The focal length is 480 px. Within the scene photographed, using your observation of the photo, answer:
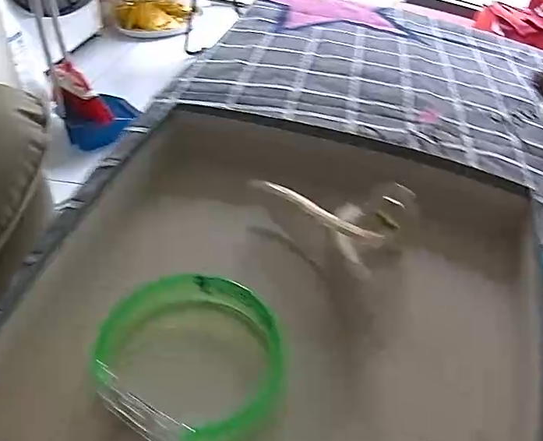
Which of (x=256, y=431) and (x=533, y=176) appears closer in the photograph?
(x=256, y=431)

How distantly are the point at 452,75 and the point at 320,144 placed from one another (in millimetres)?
228

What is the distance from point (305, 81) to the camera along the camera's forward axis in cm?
37.4

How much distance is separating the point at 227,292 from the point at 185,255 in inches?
1.57

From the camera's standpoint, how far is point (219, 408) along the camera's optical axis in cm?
17.2

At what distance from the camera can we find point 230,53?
0.41 metres

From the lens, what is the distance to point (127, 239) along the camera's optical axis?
0.23 meters

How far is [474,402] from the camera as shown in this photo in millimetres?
178

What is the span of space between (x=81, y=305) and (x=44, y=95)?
1.24 m

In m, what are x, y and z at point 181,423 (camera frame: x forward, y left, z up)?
(0.167, 0.033, -0.076)

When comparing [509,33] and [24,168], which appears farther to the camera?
[509,33]

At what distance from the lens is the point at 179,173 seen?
26.9 cm

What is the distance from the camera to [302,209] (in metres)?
0.21

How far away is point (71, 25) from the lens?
5.409 ft

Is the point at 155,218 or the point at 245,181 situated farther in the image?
the point at 245,181

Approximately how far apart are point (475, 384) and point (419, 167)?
115mm

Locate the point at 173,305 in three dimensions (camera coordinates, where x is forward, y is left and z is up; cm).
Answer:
(20.4, 4.3, -3.7)

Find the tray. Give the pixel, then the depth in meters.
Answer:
(529, 281), 0.205 meters
